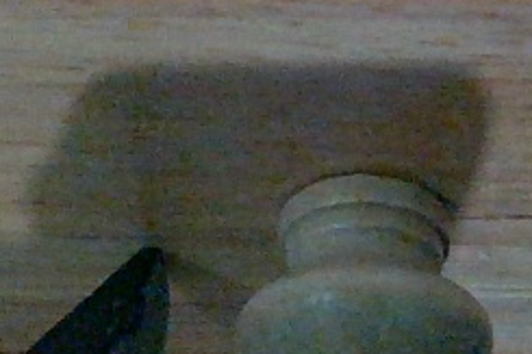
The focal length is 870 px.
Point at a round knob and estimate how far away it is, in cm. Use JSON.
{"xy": [363, 339], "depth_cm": 7.7}
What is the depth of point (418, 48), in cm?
7.4
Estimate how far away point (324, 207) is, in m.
0.086
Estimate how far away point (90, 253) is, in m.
0.099
